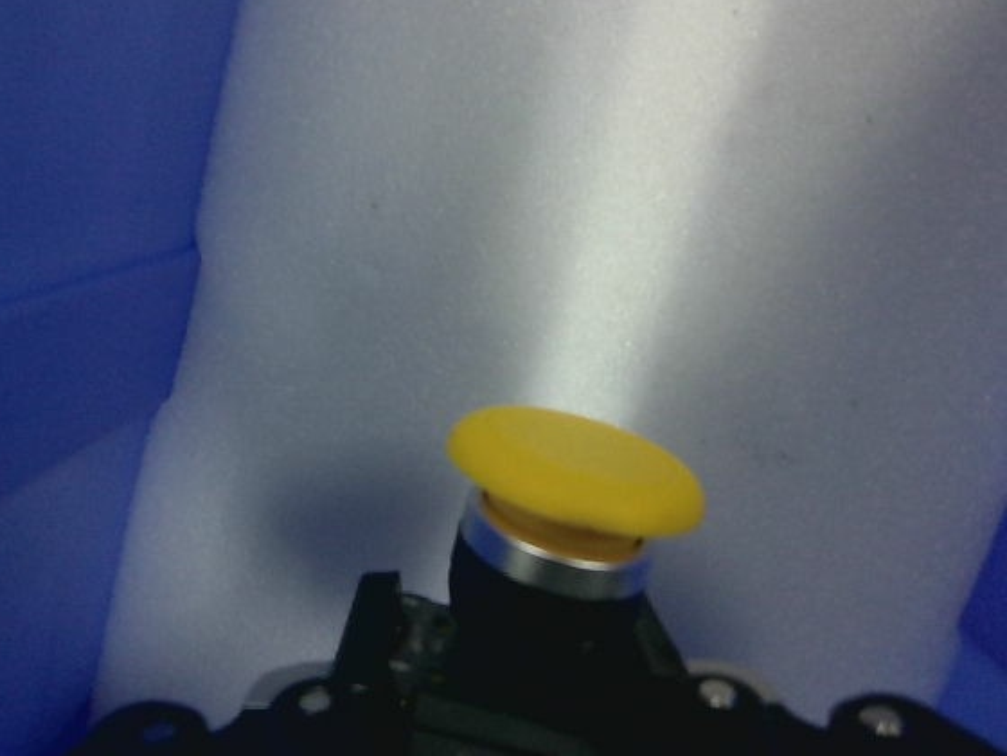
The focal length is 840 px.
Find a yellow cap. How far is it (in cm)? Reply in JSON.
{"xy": [578, 472], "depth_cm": 14.5}
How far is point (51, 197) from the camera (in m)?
0.121
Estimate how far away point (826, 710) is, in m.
0.181
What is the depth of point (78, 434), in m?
0.146
